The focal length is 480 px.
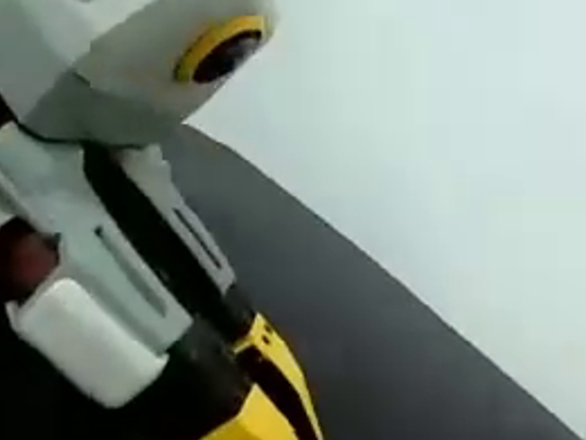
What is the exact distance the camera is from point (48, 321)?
9.1 centimetres

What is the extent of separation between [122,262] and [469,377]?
0.322 m

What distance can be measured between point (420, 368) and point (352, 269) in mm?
161

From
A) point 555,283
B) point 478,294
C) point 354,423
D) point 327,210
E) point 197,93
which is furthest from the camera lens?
point 327,210

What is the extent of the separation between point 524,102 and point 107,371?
491 mm

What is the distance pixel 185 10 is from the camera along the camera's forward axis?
97 millimetres

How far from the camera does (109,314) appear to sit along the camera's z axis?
0.097 m

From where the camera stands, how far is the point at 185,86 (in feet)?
0.403

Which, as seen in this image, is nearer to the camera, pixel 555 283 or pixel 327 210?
pixel 555 283

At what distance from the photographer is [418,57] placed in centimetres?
56.2

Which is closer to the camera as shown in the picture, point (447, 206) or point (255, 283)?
point (255, 283)

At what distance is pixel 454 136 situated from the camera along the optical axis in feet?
1.674

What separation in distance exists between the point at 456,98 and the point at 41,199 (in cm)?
50.3

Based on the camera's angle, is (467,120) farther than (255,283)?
Yes

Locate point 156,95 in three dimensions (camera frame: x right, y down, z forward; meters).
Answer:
(-0.034, -0.033, 0.117)

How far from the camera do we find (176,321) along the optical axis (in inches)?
4.35

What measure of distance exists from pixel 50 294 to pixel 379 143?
52.3 centimetres

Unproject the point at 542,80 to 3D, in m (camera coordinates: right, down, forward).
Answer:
(0.259, -0.164, 0.449)

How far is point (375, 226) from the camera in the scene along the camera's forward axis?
0.560 metres

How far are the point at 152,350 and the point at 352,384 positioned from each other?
168mm

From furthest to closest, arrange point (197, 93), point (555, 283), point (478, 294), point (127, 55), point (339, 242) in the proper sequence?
point (339, 242)
point (478, 294)
point (555, 283)
point (197, 93)
point (127, 55)

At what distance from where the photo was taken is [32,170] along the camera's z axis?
0.096 m

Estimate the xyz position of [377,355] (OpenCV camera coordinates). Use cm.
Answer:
(5.5, 8.7, 29.9)
